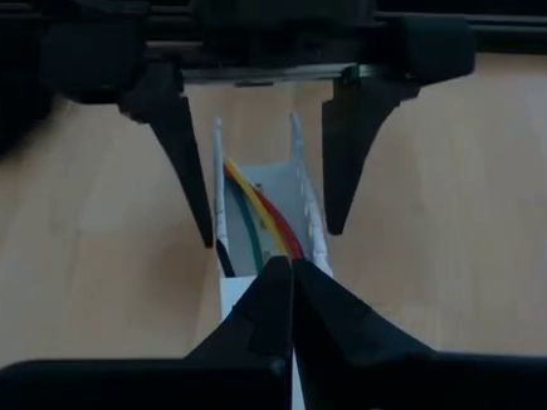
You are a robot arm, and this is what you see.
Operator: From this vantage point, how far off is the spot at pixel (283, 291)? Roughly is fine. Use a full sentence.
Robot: The camera is separated from the spot at pixel (283, 291) by 8 centimetres.
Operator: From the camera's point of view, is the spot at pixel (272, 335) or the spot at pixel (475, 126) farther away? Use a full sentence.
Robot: Comparing the spot at pixel (272, 335) and the spot at pixel (475, 126), the more distant object is the spot at pixel (475, 126).
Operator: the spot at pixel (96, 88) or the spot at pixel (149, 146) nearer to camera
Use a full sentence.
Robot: From the camera's viewpoint, the closer of the spot at pixel (96, 88) and the spot at pixel (149, 146) is the spot at pixel (96, 88).
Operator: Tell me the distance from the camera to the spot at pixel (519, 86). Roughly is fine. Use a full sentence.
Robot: The distance from the camera to the spot at pixel (519, 86) comes out to 34 centimetres.
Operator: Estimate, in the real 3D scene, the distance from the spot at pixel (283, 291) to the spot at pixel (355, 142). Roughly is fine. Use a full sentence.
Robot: The vector from the spot at pixel (283, 291) to the spot at pixel (355, 142) has a length of 14 centimetres.
